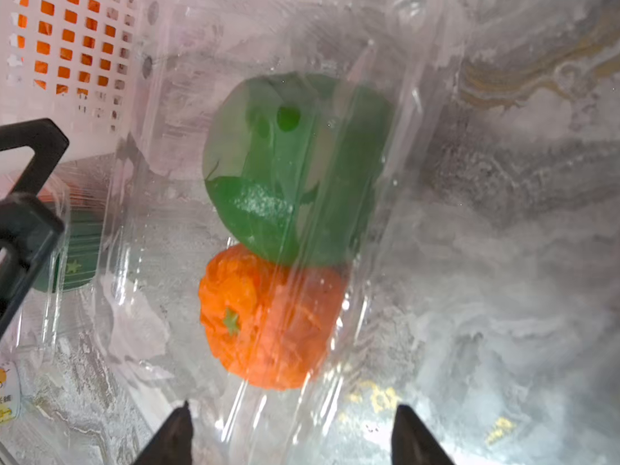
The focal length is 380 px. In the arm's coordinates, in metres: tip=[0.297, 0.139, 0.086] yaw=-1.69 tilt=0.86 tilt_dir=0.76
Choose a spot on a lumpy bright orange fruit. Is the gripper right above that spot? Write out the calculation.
Lumpy bright orange fruit: at (269, 309)
Going straight down, the gripper lands at: (416, 355)
Gap right in the image ~ -0.036 m
Gap up in the image ~ 0.019 m
Image right, in the arm's axes = (cos(yaw), sin(yaw)) = (cos(-1.69), sin(-1.69)) = (-0.119, -0.993)
Image up, in the arm's axes = (-sin(yaw), cos(yaw)) = (0.993, -0.119)
Move = gap right * image right + gap up * image up = -0.036 * (-0.119, -0.993) + 0.019 * (0.993, -0.119) = (0.023, 0.033) m
Target = tip + move = (0.297, 0.139) + (0.023, 0.033) = (0.320, 0.172) m
Distance to move = sqrt(0.023**2 + 0.033**2) = 0.040 m
Lined up (within 0.02 m)? 0.040 >= 0.02, so no
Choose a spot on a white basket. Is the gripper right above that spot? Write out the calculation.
White basket: at (28, 32)
Going straight down, the gripper lands at: (416, 355)
Gap right in the image ~ -0.182 m
Gap up in the image ~ 0.147 m
Image right, in the arm's axes = (cos(yaw), sin(yaw)) = (cos(-1.69), sin(-1.69)) = (-0.119, -0.993)
Image up, in the arm's axes = (-sin(yaw), cos(yaw)) = (0.993, -0.119)
Move = gap right * image right + gap up * image up = -0.182 * (-0.119, -0.993) + 0.147 * (0.993, -0.119) = (0.168, 0.163) m
Target = tip + move = (0.297, 0.139) + (0.168, 0.163) = (0.465, 0.302) m
Distance to move = sqrt(0.168**2 + 0.163**2) = 0.234 m
Lined up (within 0.02 m)? 0.234 >= 0.02, so no
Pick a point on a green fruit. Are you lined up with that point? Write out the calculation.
Green fruit: at (299, 128)
Going straight down, the gripper lands at: (416, 355)
Gap right in the image ~ -0.015 m
Gap up in the image ~ 0.078 m
Image right, in the arm's axes = (cos(yaw), sin(yaw)) = (cos(-1.69), sin(-1.69)) = (-0.119, -0.993)
Image up, in the arm's axes = (-sin(yaw), cos(yaw)) = (0.993, -0.119)
Move = gap right * image right + gap up * image up = -0.015 * (-0.119, -0.993) + 0.078 * (0.993, -0.119) = (0.079, 0.006) m
Target = tip + move = (0.297, 0.139) + (0.079, 0.006) = (0.376, 0.145) m
Distance to move = sqrt(0.079**2 + 0.006**2) = 0.079 m
Lined up (within 0.02 m)? 0.079 >= 0.02, so no
